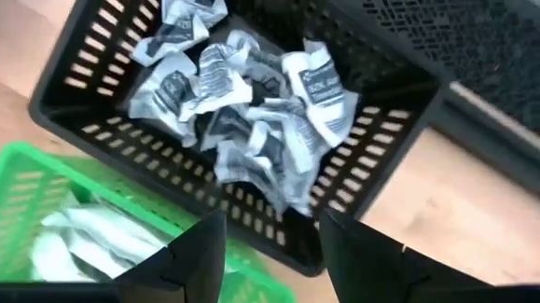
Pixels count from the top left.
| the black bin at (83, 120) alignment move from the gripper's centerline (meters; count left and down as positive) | (+0.089, -0.025) |
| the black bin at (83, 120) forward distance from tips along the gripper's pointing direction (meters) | 0.051 |
